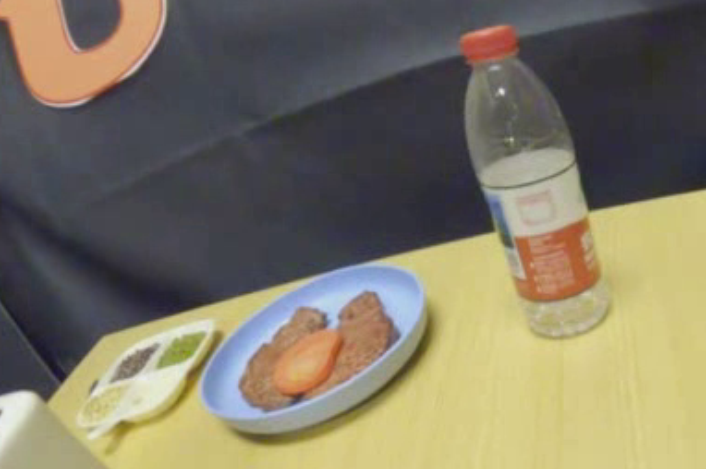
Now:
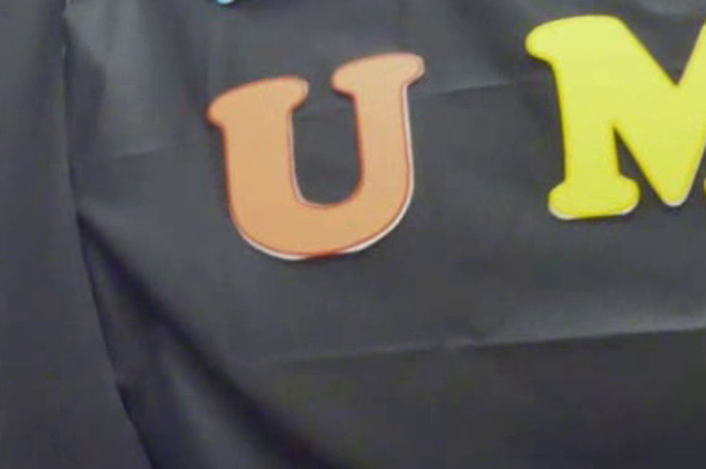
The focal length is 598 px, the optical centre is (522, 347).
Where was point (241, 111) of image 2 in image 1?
[18, 1]
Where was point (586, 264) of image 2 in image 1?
[352, 12]
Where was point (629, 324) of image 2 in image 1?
[404, 66]
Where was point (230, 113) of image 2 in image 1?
[10, 7]
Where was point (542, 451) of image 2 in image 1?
[356, 228]
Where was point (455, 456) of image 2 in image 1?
[273, 254]
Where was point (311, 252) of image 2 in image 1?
[95, 90]
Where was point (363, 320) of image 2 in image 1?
[150, 139]
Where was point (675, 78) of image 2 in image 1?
out of view
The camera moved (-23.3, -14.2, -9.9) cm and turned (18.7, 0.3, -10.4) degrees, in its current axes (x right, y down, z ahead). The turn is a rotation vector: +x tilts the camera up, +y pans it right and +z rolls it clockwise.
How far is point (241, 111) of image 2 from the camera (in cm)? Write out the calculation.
Match in image 1: (18, 1)
Lens distortion: too large to triangulate
Depth by eye ≈ 75.3 cm
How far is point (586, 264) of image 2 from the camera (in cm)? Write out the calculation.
Match in image 1: (352, 12)
Lens distortion: too large to triangulate
Depth by eye ≈ 78.9 cm
